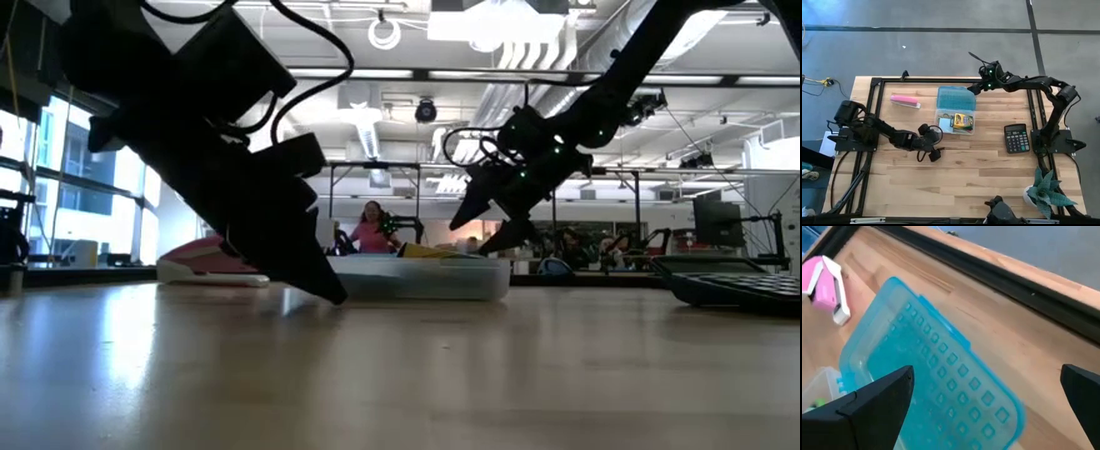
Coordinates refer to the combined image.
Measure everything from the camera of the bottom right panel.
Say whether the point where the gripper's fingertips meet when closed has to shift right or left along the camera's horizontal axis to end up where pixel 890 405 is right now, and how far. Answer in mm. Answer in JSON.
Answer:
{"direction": "left", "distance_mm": 46}

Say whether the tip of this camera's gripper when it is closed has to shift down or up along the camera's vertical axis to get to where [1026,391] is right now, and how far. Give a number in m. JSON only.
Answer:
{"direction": "down", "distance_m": 0.025}

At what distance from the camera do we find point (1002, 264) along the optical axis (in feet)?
0.685

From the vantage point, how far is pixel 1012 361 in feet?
0.590

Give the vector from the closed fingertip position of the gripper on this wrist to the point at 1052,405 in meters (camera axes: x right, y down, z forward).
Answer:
(0.057, 0.034, 0.043)

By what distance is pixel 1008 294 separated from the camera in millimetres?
200

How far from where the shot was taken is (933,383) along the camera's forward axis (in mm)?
212

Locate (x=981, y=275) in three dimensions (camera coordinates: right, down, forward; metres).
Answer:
(0.034, -0.069, 0.222)

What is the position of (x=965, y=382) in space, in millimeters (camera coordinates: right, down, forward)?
(15, 42, 192)

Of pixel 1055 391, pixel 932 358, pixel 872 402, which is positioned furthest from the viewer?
pixel 932 358

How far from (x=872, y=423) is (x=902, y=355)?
0.592ft

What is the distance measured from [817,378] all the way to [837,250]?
13.46 inches

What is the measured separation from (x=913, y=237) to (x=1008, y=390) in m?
0.281

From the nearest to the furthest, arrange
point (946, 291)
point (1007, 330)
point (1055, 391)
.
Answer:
point (1055, 391)
point (1007, 330)
point (946, 291)

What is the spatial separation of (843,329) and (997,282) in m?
0.265

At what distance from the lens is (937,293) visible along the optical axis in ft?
0.866

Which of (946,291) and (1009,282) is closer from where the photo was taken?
(1009,282)

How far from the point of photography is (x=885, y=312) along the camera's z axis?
0.266m

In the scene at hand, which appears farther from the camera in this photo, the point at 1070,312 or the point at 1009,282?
the point at 1009,282

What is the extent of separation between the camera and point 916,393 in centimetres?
21.9

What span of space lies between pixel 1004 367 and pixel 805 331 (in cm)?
39.7

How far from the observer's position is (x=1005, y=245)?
1430 mm

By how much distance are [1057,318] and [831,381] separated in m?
0.247

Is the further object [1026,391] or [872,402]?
[1026,391]

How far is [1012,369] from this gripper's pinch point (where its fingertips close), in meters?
0.078

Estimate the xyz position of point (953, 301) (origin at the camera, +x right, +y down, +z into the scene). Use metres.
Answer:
(0.003, -0.044, 0.245)

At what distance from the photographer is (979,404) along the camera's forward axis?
0.584ft
